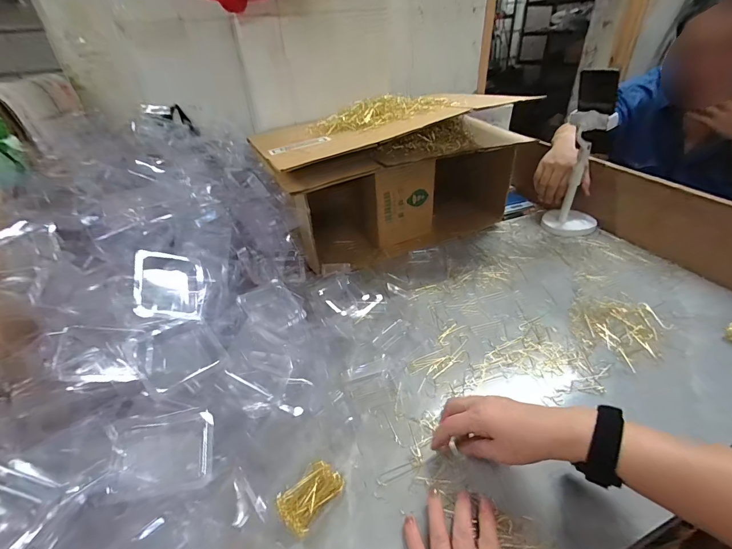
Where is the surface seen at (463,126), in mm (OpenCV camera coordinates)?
(205, -311, 737)

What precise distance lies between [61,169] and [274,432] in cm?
50.5

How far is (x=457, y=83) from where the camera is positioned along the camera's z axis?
1.144 meters

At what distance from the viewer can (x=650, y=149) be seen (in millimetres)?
1169

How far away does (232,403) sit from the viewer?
17.94 inches

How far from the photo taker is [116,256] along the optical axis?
467 millimetres

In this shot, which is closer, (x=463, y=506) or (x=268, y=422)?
(x=463, y=506)

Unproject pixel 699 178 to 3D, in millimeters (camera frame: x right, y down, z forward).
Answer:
(1051, -301, 1107)

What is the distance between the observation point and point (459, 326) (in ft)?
1.997

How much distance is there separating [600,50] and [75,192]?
6.585 feet

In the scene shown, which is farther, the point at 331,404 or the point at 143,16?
the point at 143,16

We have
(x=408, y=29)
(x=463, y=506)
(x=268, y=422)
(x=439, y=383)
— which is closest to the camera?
(x=463, y=506)

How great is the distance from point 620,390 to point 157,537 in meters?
0.594

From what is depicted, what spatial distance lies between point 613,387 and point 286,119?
2.788 ft

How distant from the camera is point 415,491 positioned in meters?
0.393

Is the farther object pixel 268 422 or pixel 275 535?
pixel 268 422

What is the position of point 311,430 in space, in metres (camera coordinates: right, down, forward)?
(-0.072, 0.206, 0.465)

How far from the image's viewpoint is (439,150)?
0.663 metres

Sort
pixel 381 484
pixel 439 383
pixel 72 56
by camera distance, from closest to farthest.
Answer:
pixel 381 484 < pixel 439 383 < pixel 72 56

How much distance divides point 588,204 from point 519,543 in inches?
32.86

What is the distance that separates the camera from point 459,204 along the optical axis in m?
0.871

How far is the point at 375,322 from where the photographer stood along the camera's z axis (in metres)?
0.589

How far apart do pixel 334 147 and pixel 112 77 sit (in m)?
0.623
